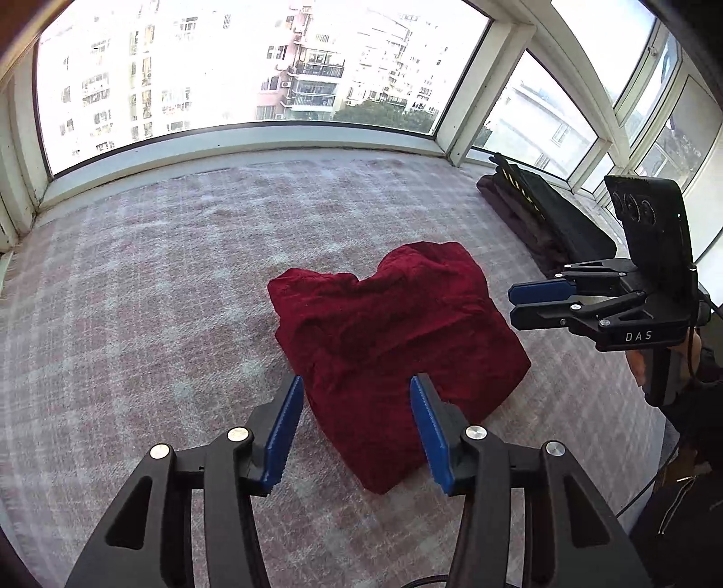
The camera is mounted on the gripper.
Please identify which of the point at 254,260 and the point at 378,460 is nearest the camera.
Comparing the point at 254,260 with the point at 378,460, the nearer to the camera is the point at 378,460.
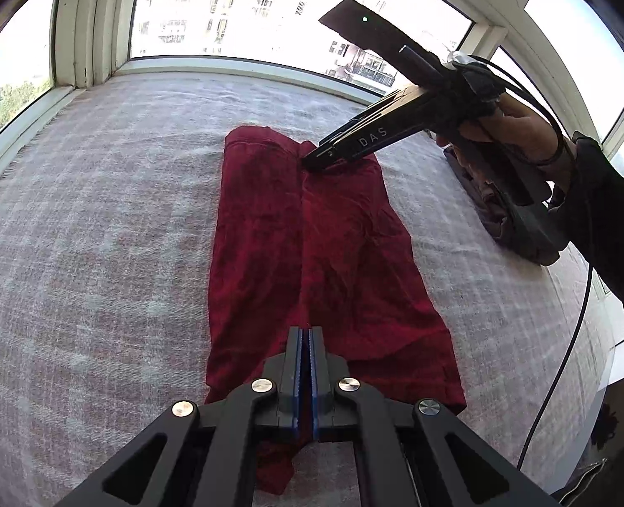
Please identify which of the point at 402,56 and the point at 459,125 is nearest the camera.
Comparing the point at 402,56 with the point at 459,125, the nearer to the camera is the point at 402,56.
